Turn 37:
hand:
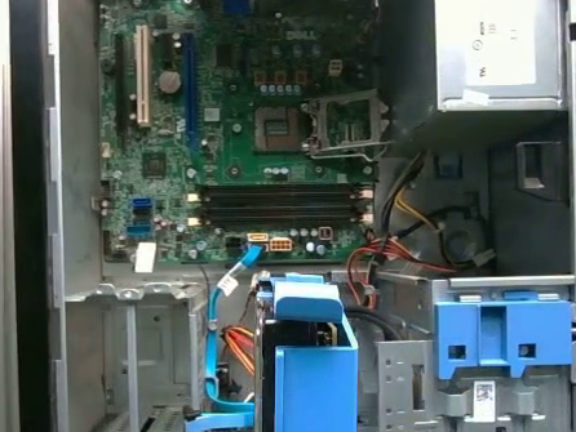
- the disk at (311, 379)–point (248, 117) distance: 36.9cm
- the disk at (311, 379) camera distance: 11.7cm
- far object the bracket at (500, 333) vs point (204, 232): Point (204, 232)
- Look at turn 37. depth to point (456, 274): 45.1cm
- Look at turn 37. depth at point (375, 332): 41.1cm
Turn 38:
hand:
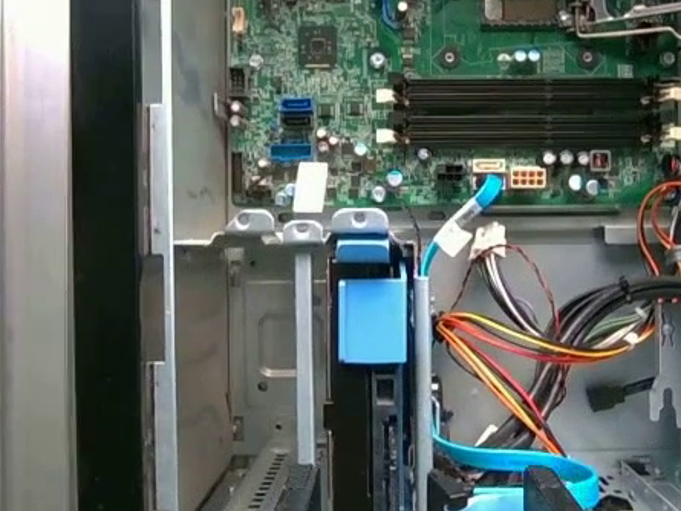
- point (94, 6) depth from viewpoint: 17.5cm
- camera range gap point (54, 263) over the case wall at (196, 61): 7.4cm
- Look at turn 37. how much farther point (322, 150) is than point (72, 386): 9.0cm
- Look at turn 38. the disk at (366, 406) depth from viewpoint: 19.2cm
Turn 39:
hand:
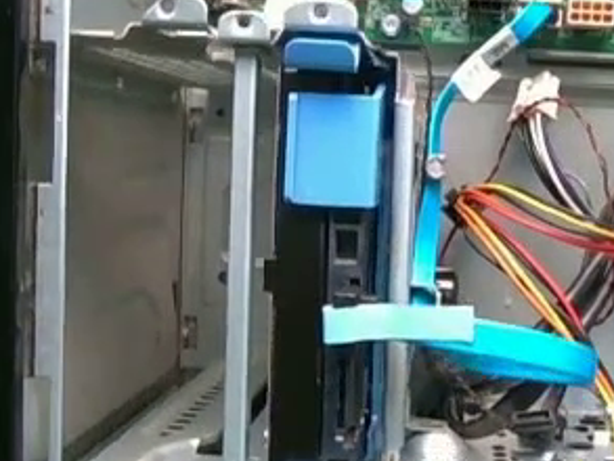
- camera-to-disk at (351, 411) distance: 20.7cm
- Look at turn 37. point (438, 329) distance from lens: 30.4cm
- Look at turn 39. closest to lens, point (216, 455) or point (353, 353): Point (353, 353)
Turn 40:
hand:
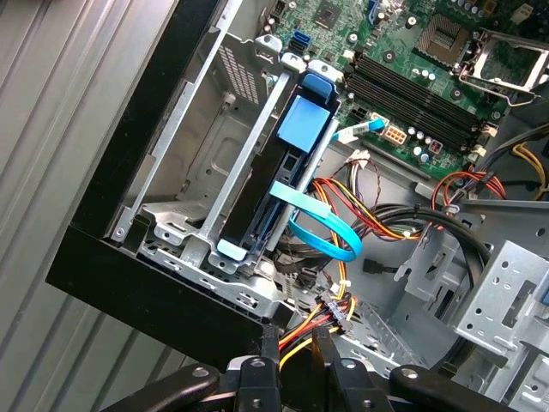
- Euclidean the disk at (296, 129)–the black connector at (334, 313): 10.4cm
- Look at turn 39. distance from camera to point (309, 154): 19.8cm
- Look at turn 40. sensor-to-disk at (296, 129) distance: 19.2cm
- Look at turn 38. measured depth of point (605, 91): 31.1cm
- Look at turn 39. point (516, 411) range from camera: 27.8cm
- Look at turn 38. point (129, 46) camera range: 17.5cm
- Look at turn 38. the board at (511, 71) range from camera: 31.9cm
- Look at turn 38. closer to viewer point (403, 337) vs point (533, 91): Point (403, 337)
